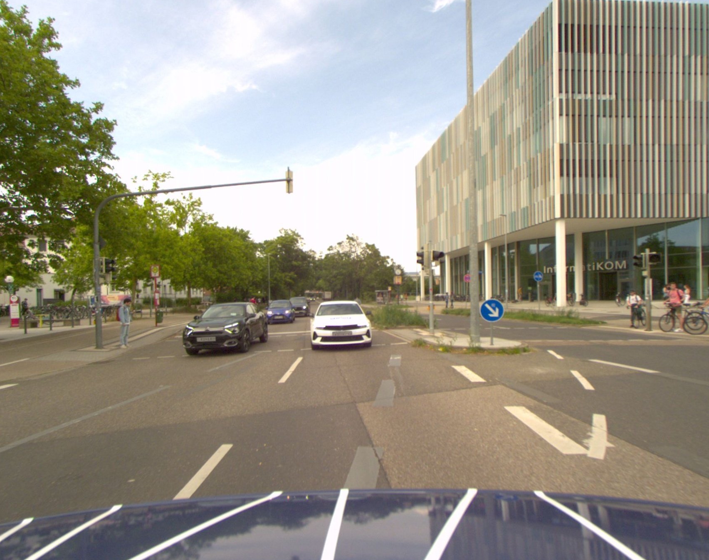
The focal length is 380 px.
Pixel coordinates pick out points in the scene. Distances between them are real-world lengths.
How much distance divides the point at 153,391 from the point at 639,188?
4301 centimetres

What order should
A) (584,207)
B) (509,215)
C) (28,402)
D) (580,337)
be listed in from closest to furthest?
(28,402), (580,337), (584,207), (509,215)

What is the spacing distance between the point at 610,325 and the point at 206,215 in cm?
3633

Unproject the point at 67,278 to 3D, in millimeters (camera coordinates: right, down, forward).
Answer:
(-30367, -77, 39282)

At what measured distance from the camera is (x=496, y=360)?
938 centimetres

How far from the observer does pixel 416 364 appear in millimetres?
8675

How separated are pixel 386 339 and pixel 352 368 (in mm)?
5088

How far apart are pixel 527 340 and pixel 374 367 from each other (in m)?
7.10

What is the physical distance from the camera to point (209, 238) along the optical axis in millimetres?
37703

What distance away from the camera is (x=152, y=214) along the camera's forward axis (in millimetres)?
29898

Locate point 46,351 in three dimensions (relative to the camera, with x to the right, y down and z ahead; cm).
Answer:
(-1066, 250, 1270)

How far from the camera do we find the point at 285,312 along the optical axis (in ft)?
77.0

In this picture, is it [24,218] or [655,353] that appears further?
[24,218]

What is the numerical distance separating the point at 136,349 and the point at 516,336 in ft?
46.8

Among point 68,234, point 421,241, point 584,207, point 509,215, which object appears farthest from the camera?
point 421,241

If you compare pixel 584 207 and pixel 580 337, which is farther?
pixel 584 207

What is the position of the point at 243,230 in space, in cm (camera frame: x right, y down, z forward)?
(-1988, -856, 6723)

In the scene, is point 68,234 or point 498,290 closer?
point 68,234

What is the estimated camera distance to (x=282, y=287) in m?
62.1

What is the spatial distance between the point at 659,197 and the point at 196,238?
143 feet

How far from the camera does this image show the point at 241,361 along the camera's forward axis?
10.4 m

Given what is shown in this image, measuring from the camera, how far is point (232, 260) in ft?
128

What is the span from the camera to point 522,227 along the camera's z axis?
1594 inches
